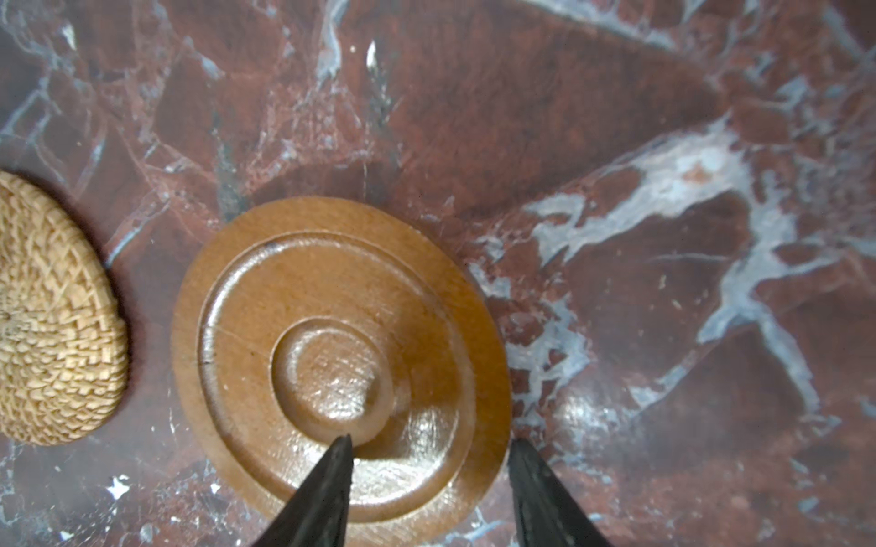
Operator: to reach the rattan coaster located at (62, 325) the gripper should move how much each direction in its frame
Round it. Write numbers in words.
Robot: left by five inches, up by one inch and forward by one inch
Operator: Give the horizontal offset in the image from the fingertips to the brown coaster located at (336, 333). Round it. Write numbers in words.
Robot: left by one inch
